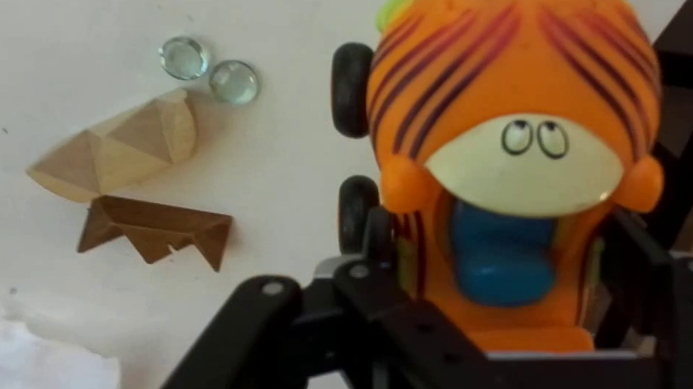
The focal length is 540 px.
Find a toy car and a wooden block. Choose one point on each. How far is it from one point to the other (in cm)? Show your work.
Toy car: pixel (500, 98), depth ≈ 12.3 cm
Wooden block: pixel (141, 142), depth ≈ 22.3 cm
Offset in the image plane ≈ 13.0 cm
Depth offset = 22.3 - 12.3 = 10.0 cm
Straight-line distance = √(offset in the image plane² + depth offset²) = √(13.0² + 10.0²) = 16.4 cm
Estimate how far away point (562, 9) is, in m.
0.13
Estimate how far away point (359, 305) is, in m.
0.11
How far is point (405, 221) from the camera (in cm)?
14.0
